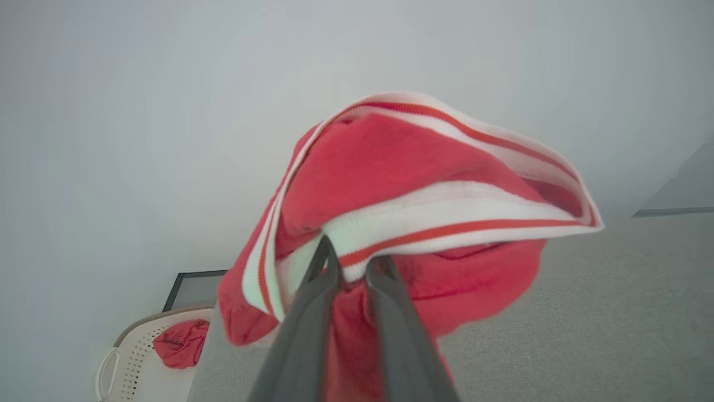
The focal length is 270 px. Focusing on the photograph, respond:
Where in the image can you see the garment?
(401,167)

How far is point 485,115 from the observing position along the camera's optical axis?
18.15 inches

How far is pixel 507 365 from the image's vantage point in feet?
1.057

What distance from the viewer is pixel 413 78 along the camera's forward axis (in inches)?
15.93

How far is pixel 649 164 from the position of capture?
57.2cm

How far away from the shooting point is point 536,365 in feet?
1.043

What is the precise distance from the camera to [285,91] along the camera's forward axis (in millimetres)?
407

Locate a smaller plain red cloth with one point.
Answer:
[181,343]

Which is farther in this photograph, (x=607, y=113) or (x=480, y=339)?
(x=607, y=113)

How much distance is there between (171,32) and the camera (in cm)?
33.7

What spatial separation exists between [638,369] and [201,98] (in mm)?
680

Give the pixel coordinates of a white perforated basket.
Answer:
(139,358)

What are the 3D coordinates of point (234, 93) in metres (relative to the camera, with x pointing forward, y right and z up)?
(0.403, -0.181, 0.147)

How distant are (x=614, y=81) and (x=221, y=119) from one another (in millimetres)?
642

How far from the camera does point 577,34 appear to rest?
14.46 inches

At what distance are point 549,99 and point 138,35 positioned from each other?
0.615 meters

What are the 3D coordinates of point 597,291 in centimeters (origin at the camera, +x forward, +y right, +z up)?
(36.7, 34.0, -14.0)

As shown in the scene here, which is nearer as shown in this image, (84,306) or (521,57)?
(521,57)

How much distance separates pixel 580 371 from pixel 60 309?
0.913m

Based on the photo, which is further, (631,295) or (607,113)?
(607,113)
